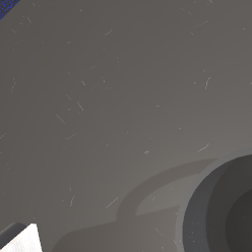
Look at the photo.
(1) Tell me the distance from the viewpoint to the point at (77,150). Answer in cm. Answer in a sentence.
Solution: The point at (77,150) is at a depth of 30.6 centimeters.
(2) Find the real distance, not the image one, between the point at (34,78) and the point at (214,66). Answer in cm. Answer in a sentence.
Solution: A straight line from the point at (34,78) to the point at (214,66) would be 19.2 centimeters long.
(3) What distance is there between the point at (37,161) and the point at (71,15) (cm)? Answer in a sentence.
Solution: The distance of the point at (37,161) from the point at (71,15) is about 16.1 centimeters.
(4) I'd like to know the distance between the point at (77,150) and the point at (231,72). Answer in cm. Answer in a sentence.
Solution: The segment joining the point at (77,150) and the point at (231,72) has a length of 15.1 centimeters.
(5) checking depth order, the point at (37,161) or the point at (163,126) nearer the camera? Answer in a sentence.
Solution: Between the point at (163,126) and the point at (37,161), the nearer to the camera turns out to be the point at (163,126).
